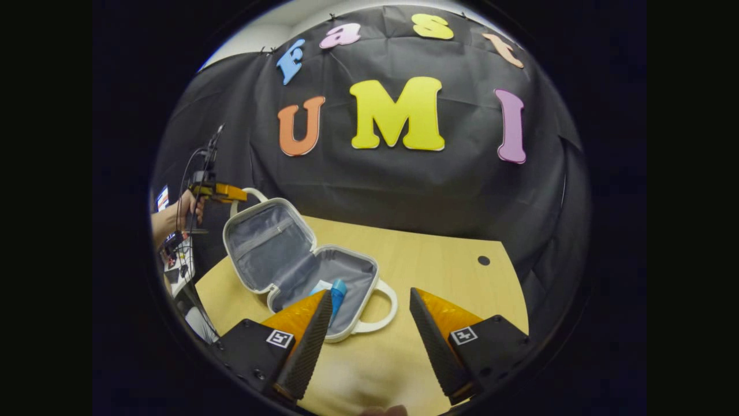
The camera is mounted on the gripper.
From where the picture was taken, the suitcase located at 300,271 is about 43.9 centimetres away.
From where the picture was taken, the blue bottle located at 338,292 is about 41.5 centimetres away.
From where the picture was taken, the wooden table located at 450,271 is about 51.5 centimetres away.
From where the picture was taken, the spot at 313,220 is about 91.0 centimetres away.
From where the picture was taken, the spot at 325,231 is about 79.6 centimetres away.
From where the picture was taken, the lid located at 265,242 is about 41.7 centimetres away.
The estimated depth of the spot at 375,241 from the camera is 70.6 centimetres.
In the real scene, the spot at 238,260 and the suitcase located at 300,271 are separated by 17.2 centimetres, point to point.
